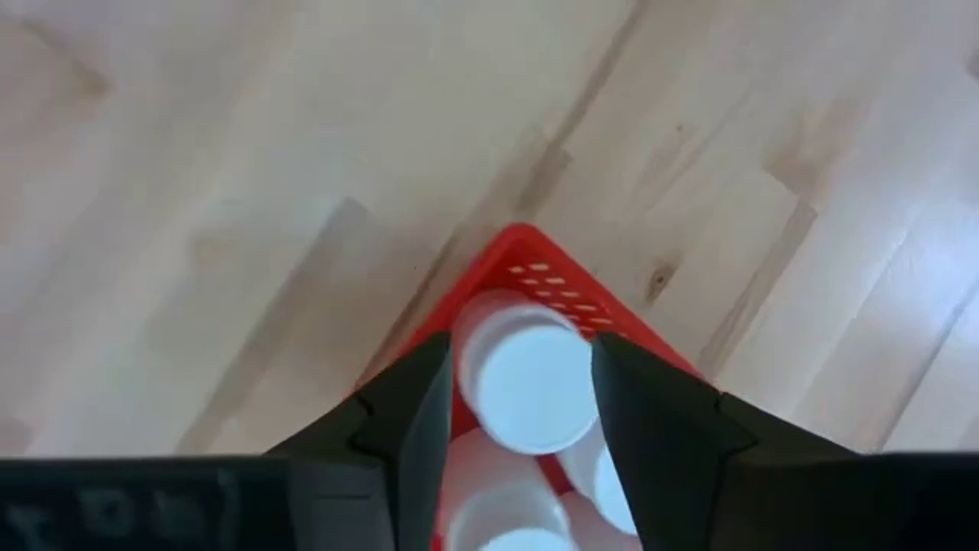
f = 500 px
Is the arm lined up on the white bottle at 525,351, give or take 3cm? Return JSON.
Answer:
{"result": true}
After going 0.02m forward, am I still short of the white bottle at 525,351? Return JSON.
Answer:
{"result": true}
